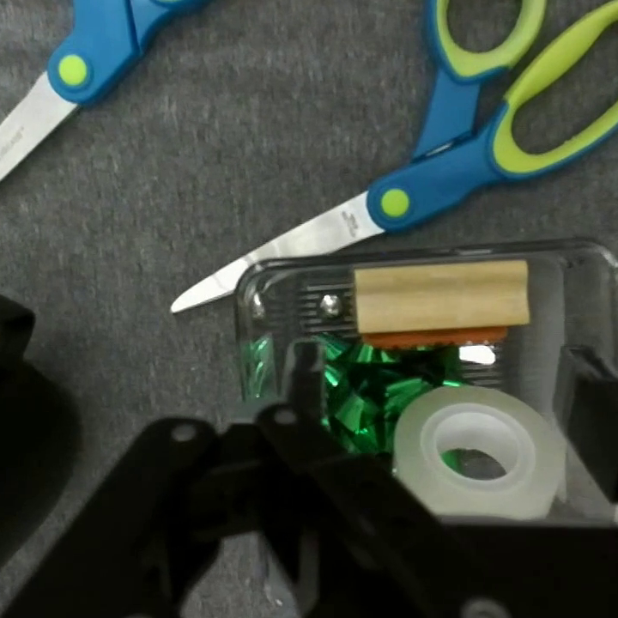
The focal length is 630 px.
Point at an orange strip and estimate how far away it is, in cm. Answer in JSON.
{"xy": [433, 338], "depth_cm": 19.3}
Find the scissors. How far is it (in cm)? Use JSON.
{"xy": [437, 184], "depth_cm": 22.3}
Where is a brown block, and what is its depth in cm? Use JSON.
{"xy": [440, 296], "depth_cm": 18.5}
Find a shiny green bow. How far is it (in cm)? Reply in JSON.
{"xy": [354, 410], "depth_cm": 22.3}
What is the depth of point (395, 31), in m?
0.225
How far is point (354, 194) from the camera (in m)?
0.234
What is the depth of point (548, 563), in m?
0.088
